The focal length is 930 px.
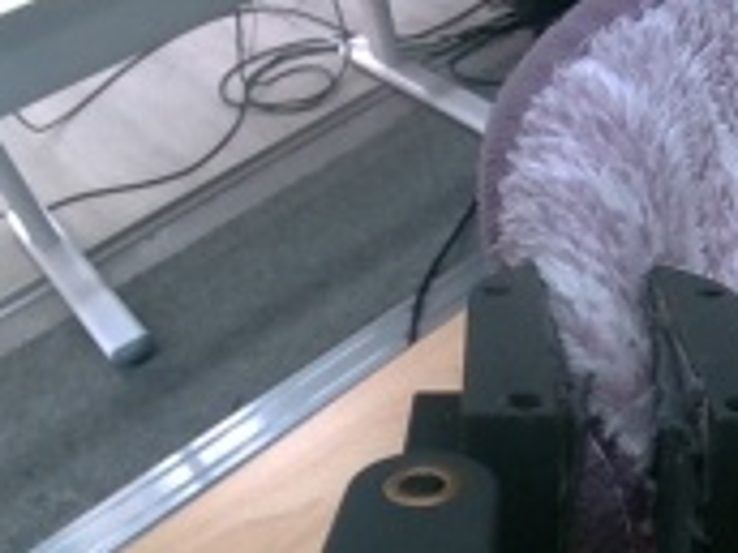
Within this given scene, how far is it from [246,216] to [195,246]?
104 mm

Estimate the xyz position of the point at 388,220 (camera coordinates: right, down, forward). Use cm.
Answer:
(4.0, -9.3, 162.7)

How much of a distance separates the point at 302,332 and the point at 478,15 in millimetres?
969

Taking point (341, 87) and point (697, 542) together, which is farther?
point (341, 87)

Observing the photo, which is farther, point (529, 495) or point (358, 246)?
point (358, 246)

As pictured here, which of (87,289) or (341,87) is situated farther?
(341,87)

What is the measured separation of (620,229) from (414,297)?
1376 mm

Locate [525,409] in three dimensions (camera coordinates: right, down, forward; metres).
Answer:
(0.014, 0.012, 0.080)

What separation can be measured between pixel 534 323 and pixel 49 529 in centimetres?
131.6

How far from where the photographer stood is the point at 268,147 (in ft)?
6.136

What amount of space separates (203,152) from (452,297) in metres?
0.687

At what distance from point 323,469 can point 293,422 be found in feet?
2.895

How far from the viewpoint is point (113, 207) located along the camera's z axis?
5.978 feet

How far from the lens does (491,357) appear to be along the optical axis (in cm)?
8.7

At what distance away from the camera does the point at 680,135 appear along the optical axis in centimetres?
11.8

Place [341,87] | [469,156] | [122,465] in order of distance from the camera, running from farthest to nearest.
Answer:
[341,87] → [469,156] → [122,465]

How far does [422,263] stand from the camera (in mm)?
1529

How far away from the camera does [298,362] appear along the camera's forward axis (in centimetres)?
142.4

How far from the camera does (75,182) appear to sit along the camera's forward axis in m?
1.915

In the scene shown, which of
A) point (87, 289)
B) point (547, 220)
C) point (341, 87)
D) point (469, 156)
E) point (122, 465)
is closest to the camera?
point (547, 220)

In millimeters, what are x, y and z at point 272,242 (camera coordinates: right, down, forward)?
(-155, -55, 1649)

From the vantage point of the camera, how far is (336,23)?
2.166 m

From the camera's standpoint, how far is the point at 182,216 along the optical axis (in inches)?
69.19
